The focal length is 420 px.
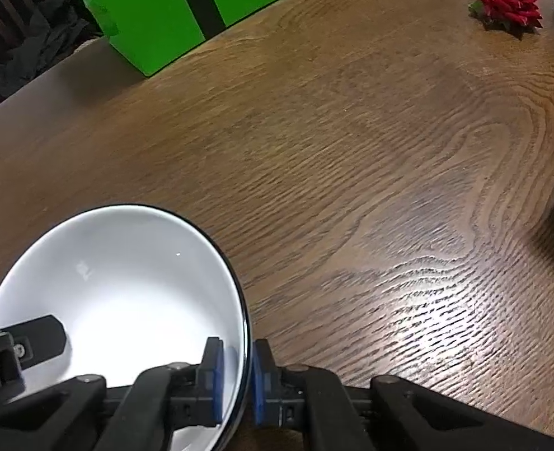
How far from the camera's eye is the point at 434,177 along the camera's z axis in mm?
213

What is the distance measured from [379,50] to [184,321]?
228 millimetres

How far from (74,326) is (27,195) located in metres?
0.168

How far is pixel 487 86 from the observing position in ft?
0.787

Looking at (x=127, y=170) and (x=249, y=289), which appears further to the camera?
(x=127, y=170)

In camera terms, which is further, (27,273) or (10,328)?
(27,273)

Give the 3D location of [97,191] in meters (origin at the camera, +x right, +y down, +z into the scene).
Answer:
(-0.118, -0.023, 0.257)

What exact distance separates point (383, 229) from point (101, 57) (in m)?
0.312

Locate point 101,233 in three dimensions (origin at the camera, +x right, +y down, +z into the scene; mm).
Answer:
(-69, 3, 154)

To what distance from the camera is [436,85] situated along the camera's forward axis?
247mm

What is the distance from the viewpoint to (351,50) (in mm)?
280

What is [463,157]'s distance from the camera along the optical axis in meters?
0.217

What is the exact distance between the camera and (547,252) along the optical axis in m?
0.179

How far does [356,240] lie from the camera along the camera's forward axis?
204 millimetres

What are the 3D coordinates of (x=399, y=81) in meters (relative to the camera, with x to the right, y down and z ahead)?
(0.082, -0.094, 0.255)

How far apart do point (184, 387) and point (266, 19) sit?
0.310 meters

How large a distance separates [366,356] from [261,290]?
0.060 meters

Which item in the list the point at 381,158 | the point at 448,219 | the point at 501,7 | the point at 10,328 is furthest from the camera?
the point at 501,7

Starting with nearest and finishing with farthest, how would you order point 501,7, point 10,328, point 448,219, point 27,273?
point 10,328 < point 27,273 < point 448,219 < point 501,7

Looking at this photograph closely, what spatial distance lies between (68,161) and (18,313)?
0.557ft

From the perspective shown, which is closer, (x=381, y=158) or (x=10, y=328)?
(x=10, y=328)

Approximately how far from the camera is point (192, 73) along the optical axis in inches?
11.85

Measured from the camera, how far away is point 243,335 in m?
0.123
